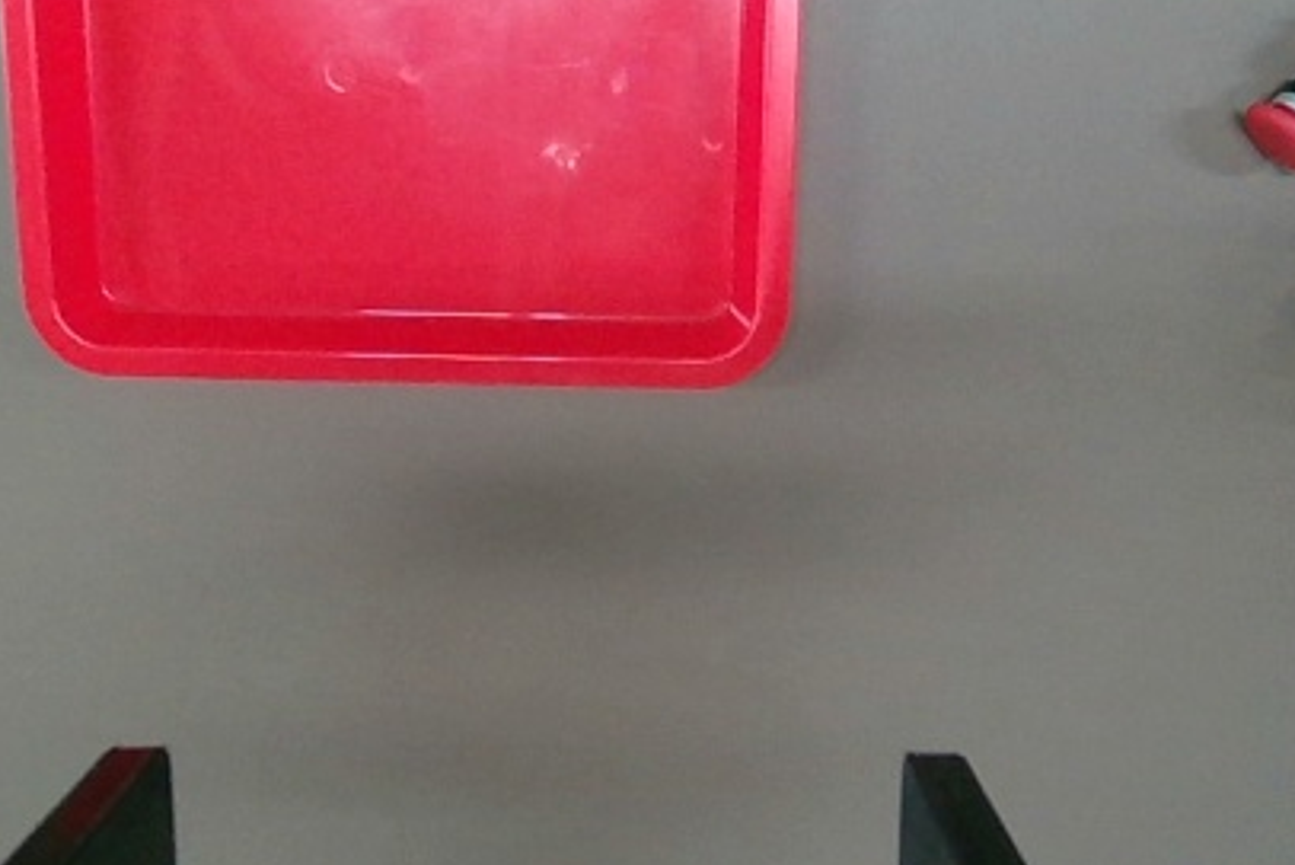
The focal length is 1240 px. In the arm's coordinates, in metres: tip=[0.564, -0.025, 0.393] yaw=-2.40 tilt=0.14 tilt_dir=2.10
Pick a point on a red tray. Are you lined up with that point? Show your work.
Red tray: pixel (406, 33)
Spot straight below the gripper: (621, 250)
Offset right in the picture: about -0.092 m
Offset up in the picture: about 0.098 m
Picture right, in the arm's axes = (cos(yaw), sin(yaw)) = (cos(-2.40), sin(-2.40)) = (-0.737, -0.675)
Picture up, in the arm's axes = (-sin(yaw), cos(yaw)) = (0.675, -0.737)
Move = offset right * picture right + offset up * picture up = -0.092 * (-0.737, -0.675) + 0.098 * (0.675, -0.737) = (0.134, -0.010) m
New position = tip + move = (0.564, -0.025) + (0.134, -0.010) = (0.698, -0.035) m
Distance to move = sqrt(0.134^2 + (-0.010)^2) = 0.134 m
Lined up (within 0.02 m)? 0.134 >= 0.02, so no
